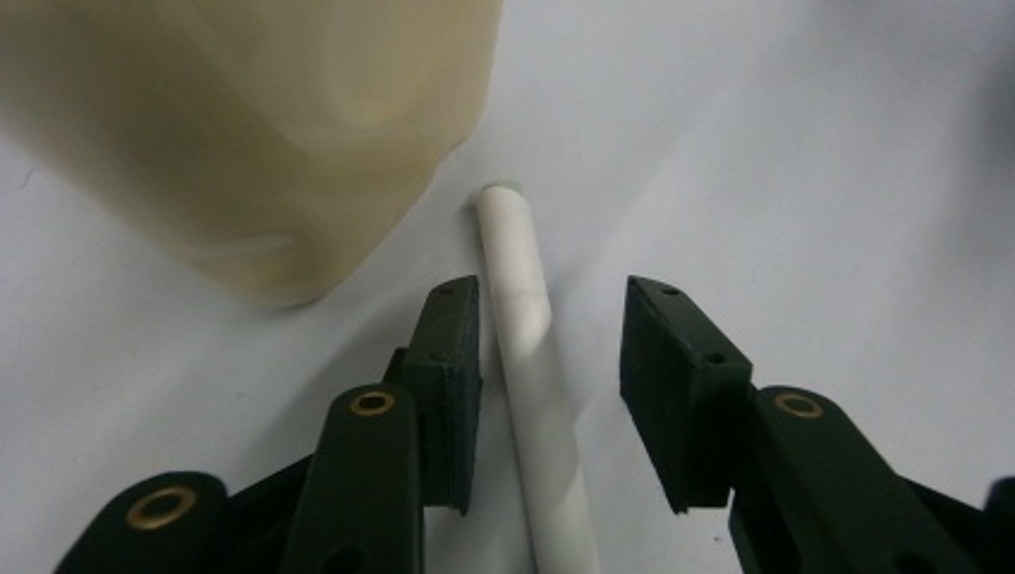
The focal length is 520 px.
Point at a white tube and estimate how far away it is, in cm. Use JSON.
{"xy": [537, 398], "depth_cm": 11.0}
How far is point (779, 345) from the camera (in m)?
0.134
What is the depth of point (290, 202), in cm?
7.6
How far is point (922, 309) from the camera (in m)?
0.143
